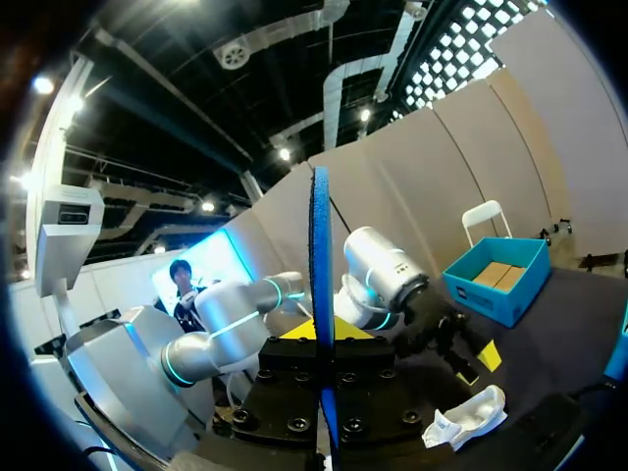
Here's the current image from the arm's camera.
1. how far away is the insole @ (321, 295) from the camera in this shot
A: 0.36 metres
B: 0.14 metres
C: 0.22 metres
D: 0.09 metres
D
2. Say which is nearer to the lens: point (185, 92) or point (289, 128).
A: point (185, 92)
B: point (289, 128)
A
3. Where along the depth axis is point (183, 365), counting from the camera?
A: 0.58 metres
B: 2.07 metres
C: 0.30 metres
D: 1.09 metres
C
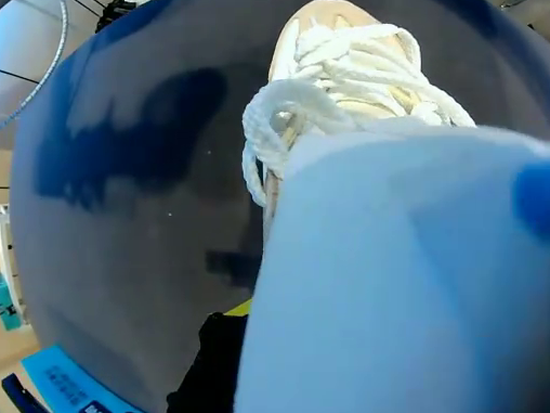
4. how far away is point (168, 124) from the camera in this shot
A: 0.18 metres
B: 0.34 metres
A
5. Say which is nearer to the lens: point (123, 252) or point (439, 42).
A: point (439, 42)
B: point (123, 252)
A
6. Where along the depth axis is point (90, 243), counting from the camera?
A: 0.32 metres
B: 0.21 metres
B
